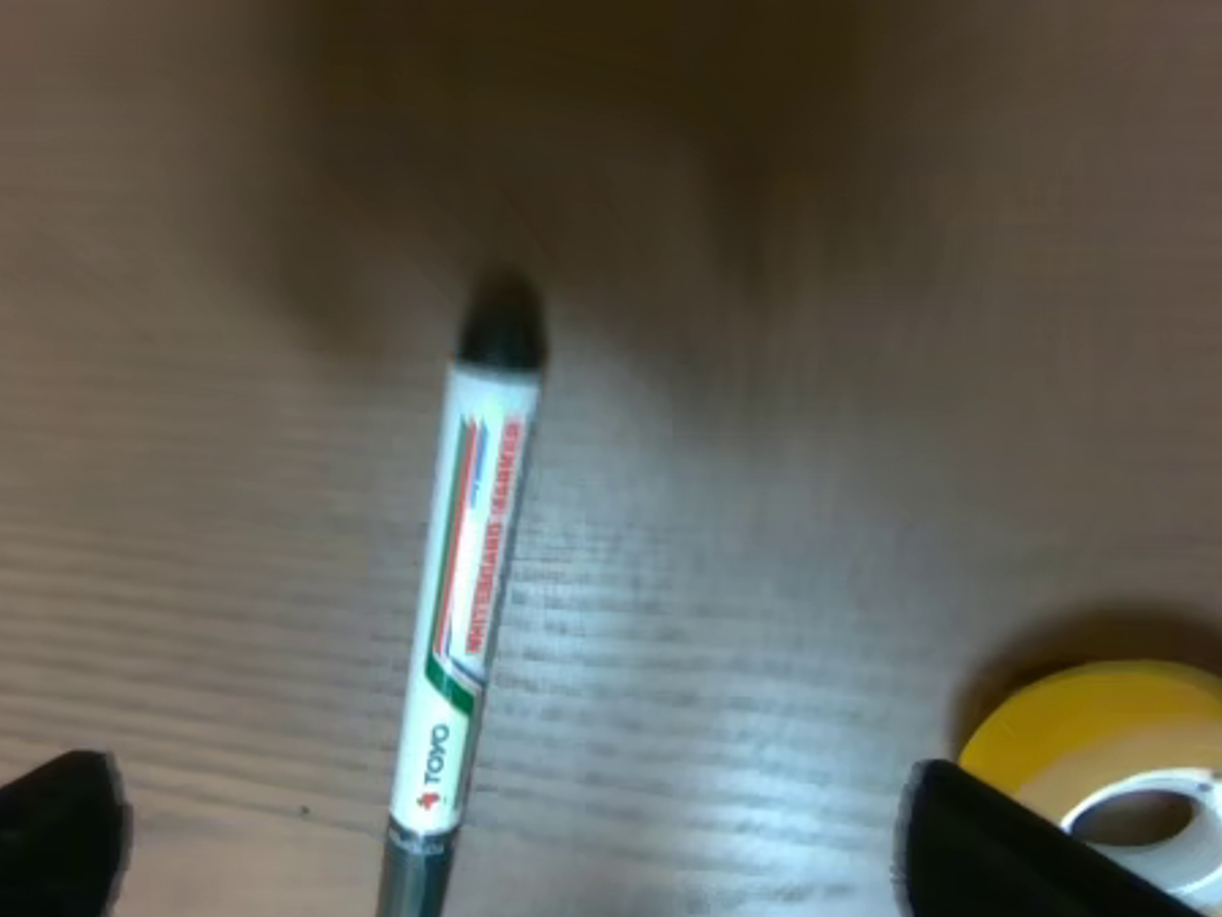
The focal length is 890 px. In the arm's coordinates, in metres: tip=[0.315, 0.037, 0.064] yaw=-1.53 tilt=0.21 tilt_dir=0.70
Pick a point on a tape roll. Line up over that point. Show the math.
Tape roll: pixel (1117, 730)
Where the gripper would land: (552, 557)
Gap right in the image ≈ 0.096 m
Gap up in the image ≈ -0.019 m
Image right, in the arm's axes = (cos(yaw), sin(yaw)) = (cos(-1.53), sin(-1.53)) = (0.041, -0.999)
Image up, in the arm's axes = (-sin(yaw), cos(yaw)) = (0.999, 0.041)
Move = gap right * image right + gap up * image up = 0.096 * (0.041, -0.999) + (-0.019) * (0.999, 0.041) = (-0.015, -0.097) m
New position = tip + move = (0.315, 0.037) + (-0.015, -0.097) = (0.300, -0.060) m
Length of the move = sqrt((-0.015)^2 + (-0.097)^2) = 0.098 m
Lined up to begin with (within 0.02 m)? 0.098 >= 0.02, so no
